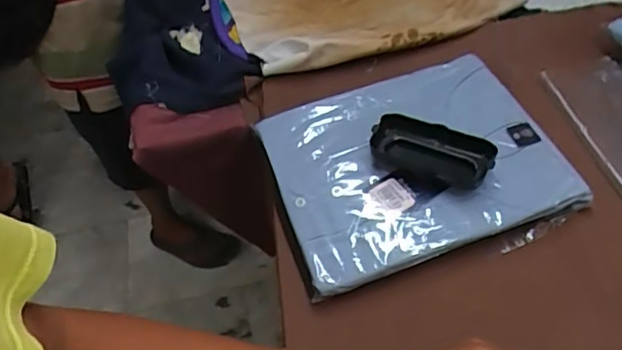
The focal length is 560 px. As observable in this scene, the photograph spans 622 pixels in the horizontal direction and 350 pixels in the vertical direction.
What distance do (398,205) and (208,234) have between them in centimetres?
120.2

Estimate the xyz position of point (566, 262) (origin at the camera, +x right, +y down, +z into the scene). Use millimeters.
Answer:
(222, 77, 487)

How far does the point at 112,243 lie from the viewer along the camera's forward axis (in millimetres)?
1737

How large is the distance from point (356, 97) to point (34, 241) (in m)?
0.411

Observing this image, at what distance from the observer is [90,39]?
1181mm

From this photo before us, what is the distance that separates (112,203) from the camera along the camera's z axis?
6.206ft

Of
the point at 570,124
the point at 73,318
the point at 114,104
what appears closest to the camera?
the point at 73,318

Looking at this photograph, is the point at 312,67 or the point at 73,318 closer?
the point at 73,318

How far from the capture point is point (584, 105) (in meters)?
0.594

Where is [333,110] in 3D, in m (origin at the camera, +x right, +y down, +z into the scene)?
(0.024, -0.070, 0.604)

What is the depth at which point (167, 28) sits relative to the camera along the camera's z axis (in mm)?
812

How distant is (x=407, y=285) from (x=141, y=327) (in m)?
0.241

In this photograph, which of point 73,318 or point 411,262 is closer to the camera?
point 73,318

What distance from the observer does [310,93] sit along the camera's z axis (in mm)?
675

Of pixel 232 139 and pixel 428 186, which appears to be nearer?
pixel 428 186

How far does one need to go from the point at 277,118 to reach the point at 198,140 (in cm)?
12.8

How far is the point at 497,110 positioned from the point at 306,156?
20.1 centimetres

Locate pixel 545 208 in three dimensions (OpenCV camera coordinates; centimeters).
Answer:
(21.2, 3.0, 50.5)

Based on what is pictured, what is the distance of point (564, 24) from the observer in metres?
0.701

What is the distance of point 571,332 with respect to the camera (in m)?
0.456

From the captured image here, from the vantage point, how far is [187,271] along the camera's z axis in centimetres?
166.5

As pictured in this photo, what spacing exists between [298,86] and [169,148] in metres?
0.178

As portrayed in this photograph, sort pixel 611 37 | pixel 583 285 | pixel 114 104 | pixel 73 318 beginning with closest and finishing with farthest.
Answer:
pixel 73 318, pixel 583 285, pixel 611 37, pixel 114 104
